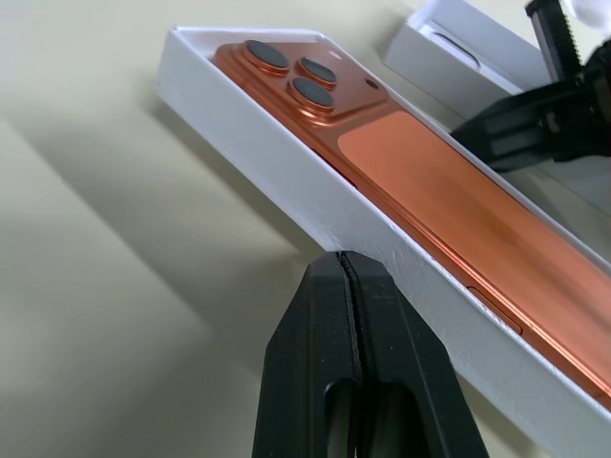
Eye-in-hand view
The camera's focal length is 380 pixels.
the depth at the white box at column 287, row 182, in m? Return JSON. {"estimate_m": 0.100}
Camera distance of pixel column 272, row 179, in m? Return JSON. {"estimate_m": 0.103}
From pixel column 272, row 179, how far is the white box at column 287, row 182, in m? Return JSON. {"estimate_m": 0.005}
